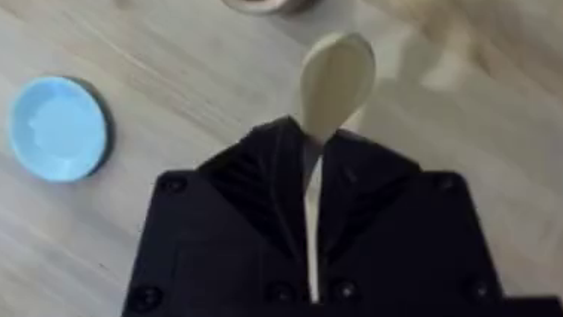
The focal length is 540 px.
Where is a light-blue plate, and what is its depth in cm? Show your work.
Pixel: (57, 119)
Endpoints: (51, 181), (65, 79)
Size in the image = sqrt((65 - 51)**2 + (181 - 79)**2) = 103 px
Actual size ~ 7.8 cm
Distance = focal length * actual size / size in the image = 540 * 7.8 / 103 = 40.9 cm
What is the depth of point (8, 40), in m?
0.41
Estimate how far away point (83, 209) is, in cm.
41.8
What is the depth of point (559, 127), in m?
0.35
